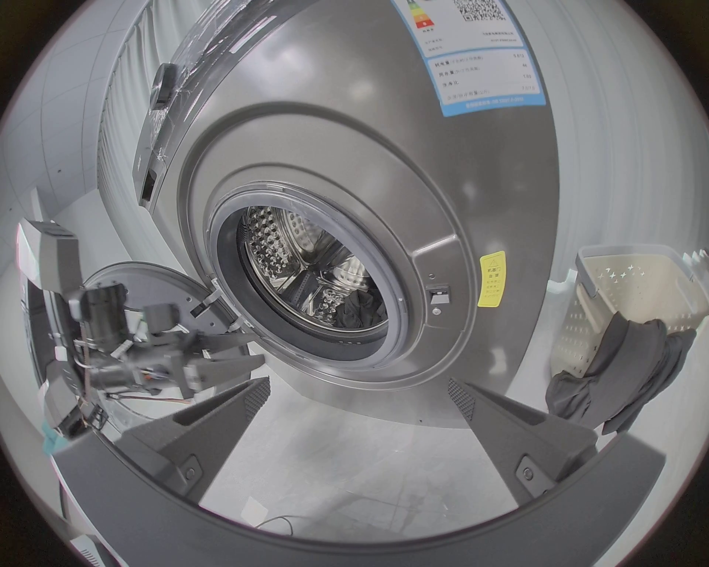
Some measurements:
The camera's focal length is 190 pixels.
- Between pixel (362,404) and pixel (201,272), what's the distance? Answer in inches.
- 19.4 inches
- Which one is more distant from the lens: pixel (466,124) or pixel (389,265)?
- pixel (389,265)
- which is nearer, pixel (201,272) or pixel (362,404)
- pixel (201,272)
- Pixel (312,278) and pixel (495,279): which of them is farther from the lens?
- pixel (312,278)
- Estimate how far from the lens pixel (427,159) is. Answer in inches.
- 4.2 inches
